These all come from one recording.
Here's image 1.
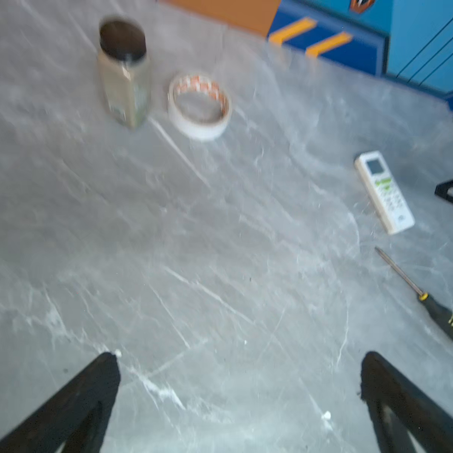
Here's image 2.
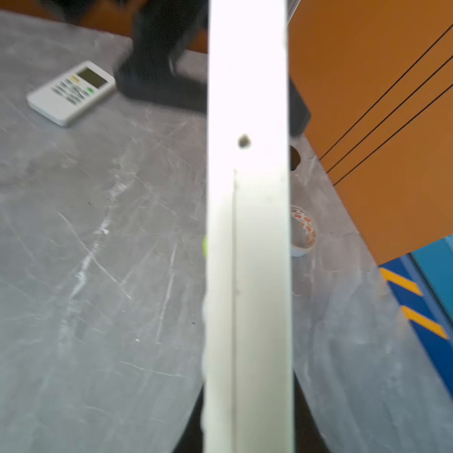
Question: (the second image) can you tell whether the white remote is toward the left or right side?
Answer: Left.

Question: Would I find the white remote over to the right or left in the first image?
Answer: Right.

